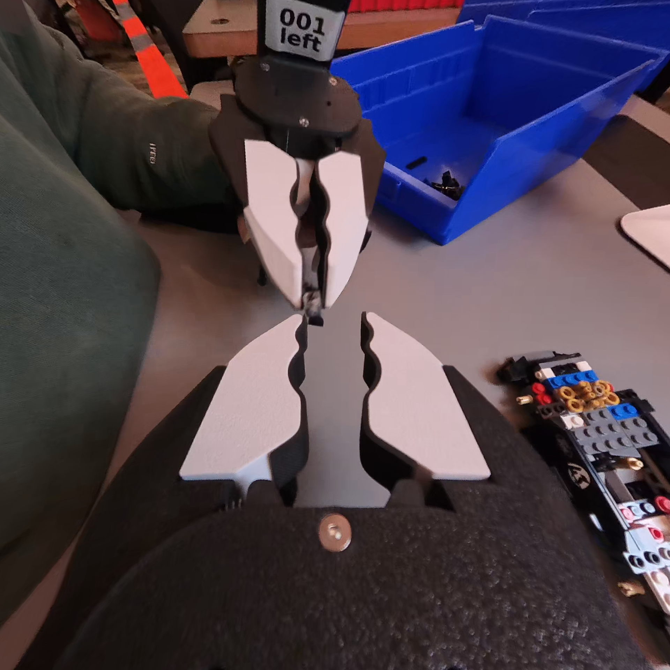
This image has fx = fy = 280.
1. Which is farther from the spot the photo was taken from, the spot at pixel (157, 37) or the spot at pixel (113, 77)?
The spot at pixel (157, 37).
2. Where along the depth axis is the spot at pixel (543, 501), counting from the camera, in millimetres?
58 mm.
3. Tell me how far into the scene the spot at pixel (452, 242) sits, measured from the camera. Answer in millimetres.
288 mm.
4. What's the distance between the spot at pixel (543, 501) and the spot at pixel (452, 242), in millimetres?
276 mm.
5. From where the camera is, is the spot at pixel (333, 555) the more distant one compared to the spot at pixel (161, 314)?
No.
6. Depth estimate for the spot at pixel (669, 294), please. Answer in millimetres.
246 mm.
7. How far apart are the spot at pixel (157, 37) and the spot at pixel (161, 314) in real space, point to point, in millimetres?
4272 mm.
